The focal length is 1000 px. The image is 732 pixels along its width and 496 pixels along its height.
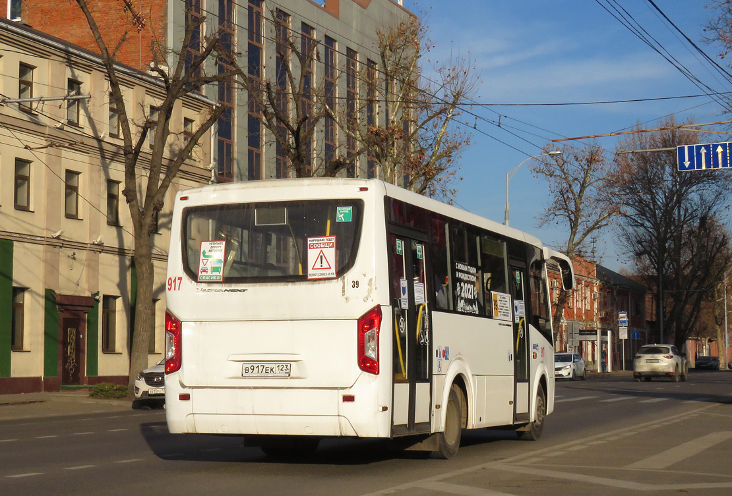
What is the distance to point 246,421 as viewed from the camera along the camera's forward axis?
10094 millimetres

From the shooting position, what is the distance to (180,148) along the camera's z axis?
3906 cm

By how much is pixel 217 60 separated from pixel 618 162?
37.3 metres

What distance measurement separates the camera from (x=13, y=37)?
30391 millimetres

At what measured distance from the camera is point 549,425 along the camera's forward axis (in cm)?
1809

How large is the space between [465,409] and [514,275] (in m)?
2.68

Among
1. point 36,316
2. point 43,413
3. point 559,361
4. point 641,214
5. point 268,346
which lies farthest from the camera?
point 641,214

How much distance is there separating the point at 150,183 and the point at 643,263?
168 feet

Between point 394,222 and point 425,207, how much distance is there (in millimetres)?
954

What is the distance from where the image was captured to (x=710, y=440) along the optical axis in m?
14.8

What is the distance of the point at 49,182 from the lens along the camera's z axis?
1258 inches

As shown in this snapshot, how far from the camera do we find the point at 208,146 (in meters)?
42.1

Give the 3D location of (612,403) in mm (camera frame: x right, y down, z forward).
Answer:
(6414, 4053, 26078)

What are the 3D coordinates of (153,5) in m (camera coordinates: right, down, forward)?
(-8.88, -10.16, 41.94)

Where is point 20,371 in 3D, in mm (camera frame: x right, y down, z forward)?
(-10410, 3731, 30141)

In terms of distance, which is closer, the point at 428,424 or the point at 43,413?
the point at 428,424

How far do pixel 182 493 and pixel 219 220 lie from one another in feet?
10.3

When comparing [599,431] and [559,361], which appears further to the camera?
[559,361]

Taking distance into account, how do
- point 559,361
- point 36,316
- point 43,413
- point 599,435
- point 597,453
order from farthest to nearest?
point 559,361 → point 36,316 → point 43,413 → point 599,435 → point 597,453

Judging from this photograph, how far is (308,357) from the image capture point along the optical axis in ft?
32.8

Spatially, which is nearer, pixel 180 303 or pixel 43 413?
pixel 180 303

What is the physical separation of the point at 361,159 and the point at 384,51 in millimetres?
19451

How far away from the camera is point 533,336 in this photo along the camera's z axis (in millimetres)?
14781
